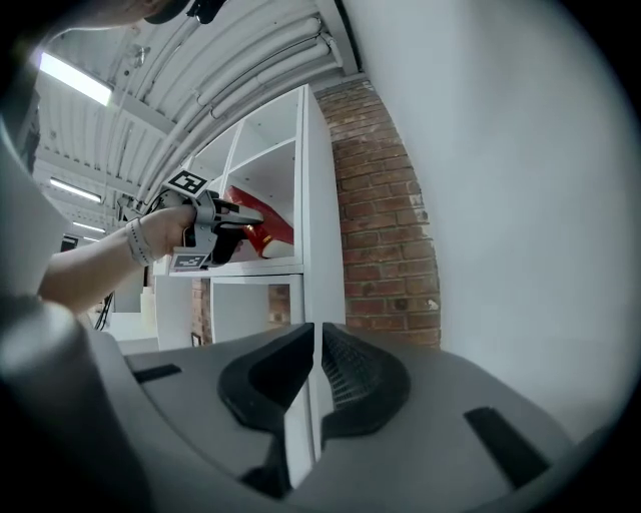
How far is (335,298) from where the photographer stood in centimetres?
36.1

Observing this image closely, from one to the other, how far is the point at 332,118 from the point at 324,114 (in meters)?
0.085

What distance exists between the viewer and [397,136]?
0.526m

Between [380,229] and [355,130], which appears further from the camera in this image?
[355,130]

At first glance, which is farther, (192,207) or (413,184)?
(413,184)

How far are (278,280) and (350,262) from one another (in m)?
0.320

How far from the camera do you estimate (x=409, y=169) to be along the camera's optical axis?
49.2 cm

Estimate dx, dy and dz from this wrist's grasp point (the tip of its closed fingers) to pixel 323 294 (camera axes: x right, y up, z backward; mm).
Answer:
(12, -29, -180)

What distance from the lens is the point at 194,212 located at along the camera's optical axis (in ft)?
0.618

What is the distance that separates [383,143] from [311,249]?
611 mm

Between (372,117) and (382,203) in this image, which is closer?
(382,203)

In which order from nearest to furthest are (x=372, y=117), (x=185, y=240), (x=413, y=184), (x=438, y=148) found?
(x=185, y=240), (x=438, y=148), (x=413, y=184), (x=372, y=117)

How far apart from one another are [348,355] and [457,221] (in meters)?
0.383

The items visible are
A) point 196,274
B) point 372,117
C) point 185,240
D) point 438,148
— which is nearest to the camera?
point 185,240

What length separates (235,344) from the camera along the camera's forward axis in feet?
0.204

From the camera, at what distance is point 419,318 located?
41.6 centimetres

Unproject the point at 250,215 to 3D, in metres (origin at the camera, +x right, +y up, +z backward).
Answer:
(-0.134, 0.069, -0.273)

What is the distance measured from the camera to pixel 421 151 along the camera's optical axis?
1.247 feet

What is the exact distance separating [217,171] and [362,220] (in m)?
0.872

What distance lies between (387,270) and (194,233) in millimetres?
510

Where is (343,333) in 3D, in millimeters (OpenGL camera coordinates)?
(14, -50, -86)

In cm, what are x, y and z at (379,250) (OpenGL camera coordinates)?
(20.0, 0.3, -49.8)

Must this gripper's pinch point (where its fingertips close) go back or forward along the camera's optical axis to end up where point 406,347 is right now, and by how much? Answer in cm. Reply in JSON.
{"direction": "back", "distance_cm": 4.3}

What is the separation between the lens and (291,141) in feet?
1.058

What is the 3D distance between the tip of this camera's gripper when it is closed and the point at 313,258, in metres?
0.166

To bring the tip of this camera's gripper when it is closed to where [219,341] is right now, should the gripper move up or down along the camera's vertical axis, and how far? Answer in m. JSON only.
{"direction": "down", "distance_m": 0.187}

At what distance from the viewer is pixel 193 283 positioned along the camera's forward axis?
0.904 meters
